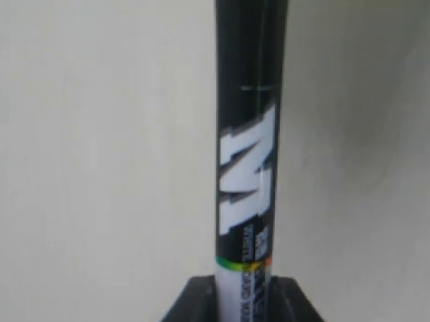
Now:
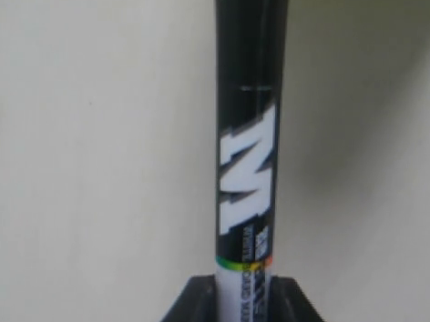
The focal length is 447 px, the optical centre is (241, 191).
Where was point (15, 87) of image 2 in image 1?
[88, 53]
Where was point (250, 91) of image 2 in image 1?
moved
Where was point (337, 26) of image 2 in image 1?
out of view
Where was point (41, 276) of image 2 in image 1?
[145, 239]
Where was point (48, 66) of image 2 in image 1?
[117, 21]
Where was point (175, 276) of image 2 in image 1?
[284, 203]
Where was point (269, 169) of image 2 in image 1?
moved
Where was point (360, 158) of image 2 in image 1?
out of view
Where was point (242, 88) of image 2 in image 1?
moved
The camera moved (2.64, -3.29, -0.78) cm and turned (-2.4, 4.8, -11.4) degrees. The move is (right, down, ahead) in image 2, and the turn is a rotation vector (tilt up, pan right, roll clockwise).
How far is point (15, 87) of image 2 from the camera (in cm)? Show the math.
Same point in image 1: (88, 53)
Lens distortion: small
With the camera's turn undone = (88, 53) rotated by (2.4, -4.8, 11.4) degrees = (76, -5)
Shift in y = -5 - 87 = -92 px
Pixels from centre = -5 - 191 = -196 px
Depth = (focal length * move down - pixels from centre * move ahead) / shift = (447 * (-3.29) - (-196) * (-0.78)) / (-92) = (-1470.63 - 152.88) / (-92) = -1623.51 / (-92) = 17.6 cm
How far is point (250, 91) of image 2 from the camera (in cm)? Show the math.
Same point in image 1: it moved, so can't triangulate
Estimated depth ~ 8.3 cm
